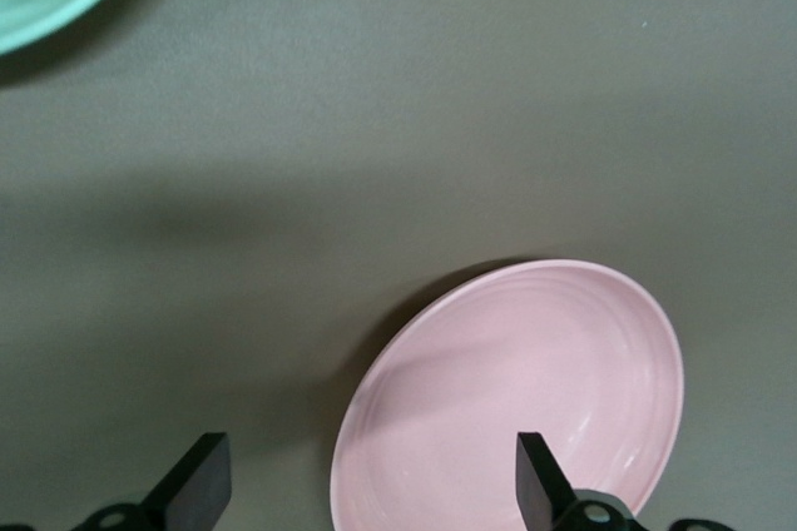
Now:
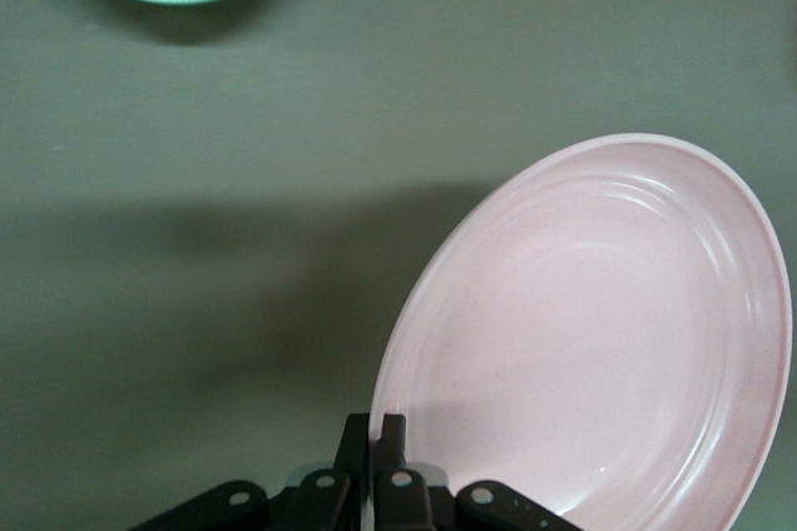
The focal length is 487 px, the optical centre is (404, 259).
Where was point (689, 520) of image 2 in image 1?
out of view
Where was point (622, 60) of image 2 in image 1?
out of view
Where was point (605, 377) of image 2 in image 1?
out of view
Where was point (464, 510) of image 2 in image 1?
on the gripper
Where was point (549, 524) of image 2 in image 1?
on the gripper
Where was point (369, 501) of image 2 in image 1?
on the gripper
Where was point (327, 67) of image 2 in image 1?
out of view
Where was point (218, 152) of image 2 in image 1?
[759, 13]
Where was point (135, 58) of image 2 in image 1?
out of view
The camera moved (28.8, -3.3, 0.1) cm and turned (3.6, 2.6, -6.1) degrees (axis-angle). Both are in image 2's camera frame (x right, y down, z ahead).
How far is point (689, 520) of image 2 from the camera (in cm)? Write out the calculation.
In image 1: out of view, so can't triangulate
Depth by eye ≈ 20.6 cm
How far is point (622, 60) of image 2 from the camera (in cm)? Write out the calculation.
In image 1: out of view, so can't triangulate
Depth by eye ≈ 34.4 cm
